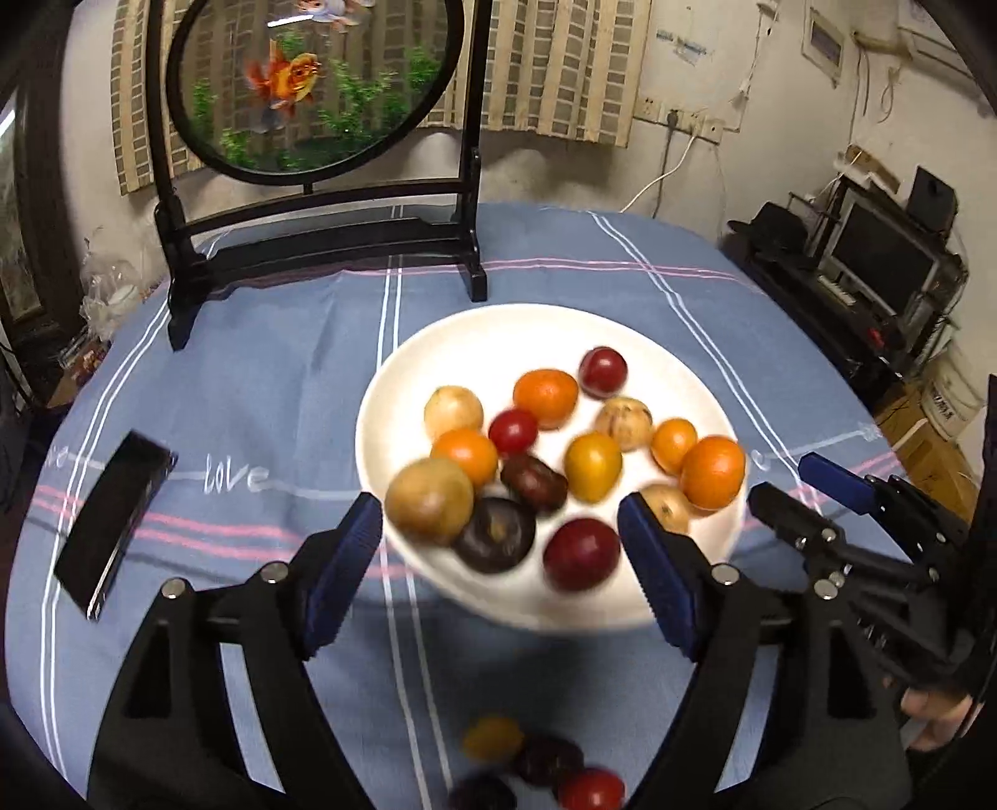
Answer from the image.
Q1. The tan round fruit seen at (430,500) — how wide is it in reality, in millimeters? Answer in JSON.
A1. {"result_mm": 40}

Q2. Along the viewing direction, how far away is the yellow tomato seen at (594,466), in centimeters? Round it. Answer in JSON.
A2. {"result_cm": 21}

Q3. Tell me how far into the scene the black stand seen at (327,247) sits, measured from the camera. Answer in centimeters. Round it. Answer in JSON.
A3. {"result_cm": 36}

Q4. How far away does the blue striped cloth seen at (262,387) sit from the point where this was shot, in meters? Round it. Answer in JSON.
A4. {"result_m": 0.27}

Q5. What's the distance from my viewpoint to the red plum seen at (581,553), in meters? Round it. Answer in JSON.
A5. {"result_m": 0.17}

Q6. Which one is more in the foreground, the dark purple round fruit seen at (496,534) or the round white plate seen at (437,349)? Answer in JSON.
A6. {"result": "dark purple round fruit"}

